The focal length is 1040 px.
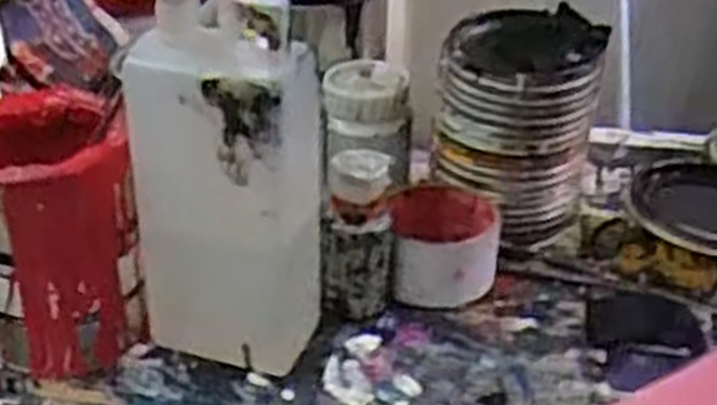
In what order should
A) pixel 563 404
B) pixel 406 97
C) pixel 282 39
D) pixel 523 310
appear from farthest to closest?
pixel 406 97, pixel 523 310, pixel 563 404, pixel 282 39

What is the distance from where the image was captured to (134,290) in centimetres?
62.5

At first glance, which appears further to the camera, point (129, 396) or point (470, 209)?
point (470, 209)

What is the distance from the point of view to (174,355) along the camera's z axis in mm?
636

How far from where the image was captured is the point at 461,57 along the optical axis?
70.2 centimetres

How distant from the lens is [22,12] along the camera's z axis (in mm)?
680

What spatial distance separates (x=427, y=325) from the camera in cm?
66.1

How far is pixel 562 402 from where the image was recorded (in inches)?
24.18

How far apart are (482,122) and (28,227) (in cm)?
30.6

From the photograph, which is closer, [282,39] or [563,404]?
[282,39]

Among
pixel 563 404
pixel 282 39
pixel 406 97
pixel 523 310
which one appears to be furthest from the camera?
pixel 406 97

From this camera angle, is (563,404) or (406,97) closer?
(563,404)

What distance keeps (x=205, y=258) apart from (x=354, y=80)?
20.0cm

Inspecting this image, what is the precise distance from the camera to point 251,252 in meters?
0.604

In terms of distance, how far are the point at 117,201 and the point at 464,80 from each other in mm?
247

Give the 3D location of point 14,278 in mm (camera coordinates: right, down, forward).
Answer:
(-198, 43, 582)

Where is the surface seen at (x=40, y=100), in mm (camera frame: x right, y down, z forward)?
(-194, -63, 627)

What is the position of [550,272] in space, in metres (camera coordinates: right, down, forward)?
(0.128, 0.048, 0.722)

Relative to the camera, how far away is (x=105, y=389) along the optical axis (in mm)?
618

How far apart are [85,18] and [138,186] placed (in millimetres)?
188

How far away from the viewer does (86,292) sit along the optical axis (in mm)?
599

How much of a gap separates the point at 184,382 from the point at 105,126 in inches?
6.31

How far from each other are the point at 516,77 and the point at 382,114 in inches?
4.10
